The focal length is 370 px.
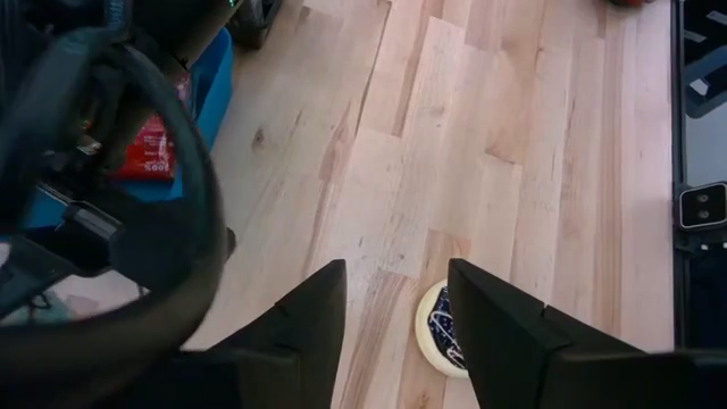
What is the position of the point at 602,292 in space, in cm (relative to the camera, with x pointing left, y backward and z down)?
(-23.4, -36.1, 8.4)

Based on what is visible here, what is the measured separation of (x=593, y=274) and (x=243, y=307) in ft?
1.092

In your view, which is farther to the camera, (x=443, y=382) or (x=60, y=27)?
(x=443, y=382)

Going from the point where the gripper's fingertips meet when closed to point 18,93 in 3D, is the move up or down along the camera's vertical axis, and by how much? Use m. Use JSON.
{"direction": "up", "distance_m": 0.053}

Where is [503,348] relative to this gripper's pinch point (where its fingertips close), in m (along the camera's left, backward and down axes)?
(-0.017, 0.037, 0.009)

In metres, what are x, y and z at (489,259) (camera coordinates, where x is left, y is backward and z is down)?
(-0.115, -0.346, 0.049)

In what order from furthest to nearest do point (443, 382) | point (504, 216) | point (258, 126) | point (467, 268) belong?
point (504, 216) > point (258, 126) > point (443, 382) > point (467, 268)

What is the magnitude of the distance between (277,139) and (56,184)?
0.200 metres

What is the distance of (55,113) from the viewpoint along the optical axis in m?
0.113

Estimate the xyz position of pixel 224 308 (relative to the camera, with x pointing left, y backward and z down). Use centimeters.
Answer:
(11.3, -29.0, 8.0)

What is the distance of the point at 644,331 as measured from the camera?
36.0 cm

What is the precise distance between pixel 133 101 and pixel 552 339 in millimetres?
172

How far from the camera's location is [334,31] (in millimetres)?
374

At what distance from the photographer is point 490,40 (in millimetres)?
413

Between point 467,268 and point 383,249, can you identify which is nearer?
point 467,268

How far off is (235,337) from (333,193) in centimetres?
27.3

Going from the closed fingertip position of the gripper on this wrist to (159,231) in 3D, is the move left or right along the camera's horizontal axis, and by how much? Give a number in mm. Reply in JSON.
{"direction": "left", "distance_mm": 92}

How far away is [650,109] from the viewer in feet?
1.428

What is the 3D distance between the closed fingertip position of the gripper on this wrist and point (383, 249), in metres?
0.220

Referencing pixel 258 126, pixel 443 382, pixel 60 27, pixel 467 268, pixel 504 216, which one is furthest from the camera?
pixel 504 216

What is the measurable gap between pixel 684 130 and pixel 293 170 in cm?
45.8

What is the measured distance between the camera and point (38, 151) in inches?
4.64

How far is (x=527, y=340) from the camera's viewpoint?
6.4 cm

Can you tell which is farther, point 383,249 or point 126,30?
point 383,249

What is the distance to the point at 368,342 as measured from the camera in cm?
30.7

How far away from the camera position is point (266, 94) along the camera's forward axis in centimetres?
34.2

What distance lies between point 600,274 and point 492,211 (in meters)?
0.128
